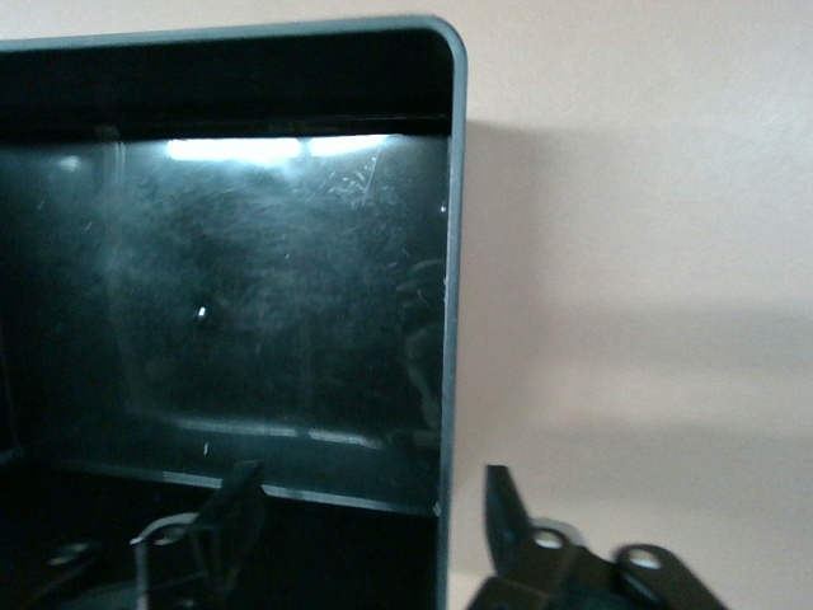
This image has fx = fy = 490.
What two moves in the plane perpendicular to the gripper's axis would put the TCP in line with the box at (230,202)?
Left 8.7 centimeters; up 10.4 centimeters.

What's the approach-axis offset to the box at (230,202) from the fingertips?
12.1 centimeters.

